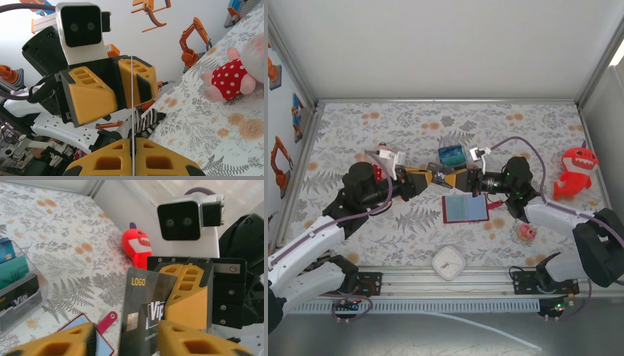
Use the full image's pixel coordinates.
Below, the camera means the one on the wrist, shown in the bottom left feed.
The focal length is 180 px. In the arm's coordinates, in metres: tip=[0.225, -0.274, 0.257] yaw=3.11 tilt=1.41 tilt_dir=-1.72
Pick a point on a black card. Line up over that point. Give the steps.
Black card: pixel (138, 322)
Where the gripper would land: (126, 330)
Offset right in the image ~ 0.006 m
Offset up in the image ~ 0.005 m
Image right, in the arm's axes = (cos(yaw), sin(yaw)) = (cos(3.11), sin(3.11)) = (-1.000, 0.032)
Image up, in the arm's axes = (-sin(yaw), cos(yaw)) = (-0.032, -1.000)
Move = offset right * image right + offset up * image up = 0.006 * (-1.000, 0.032) + 0.005 * (-0.032, -1.000) = (-0.006, -0.005) m
Target = tip + move = (0.225, -0.274) + (-0.006, -0.005) = (0.219, -0.279) m
Length of the move = sqrt((-0.006)**2 + (-0.005)**2) = 0.008 m
Lined up before moving (within 0.02 m)? 0.008 < 0.02, so yes
